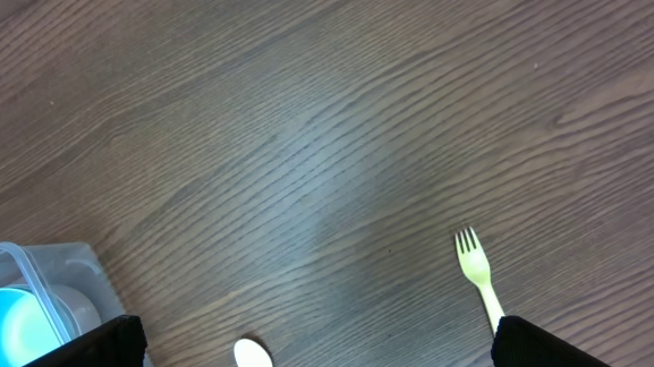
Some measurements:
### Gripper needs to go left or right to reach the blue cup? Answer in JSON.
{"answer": "left"}

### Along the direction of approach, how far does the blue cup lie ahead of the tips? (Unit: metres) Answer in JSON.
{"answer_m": 0.206}

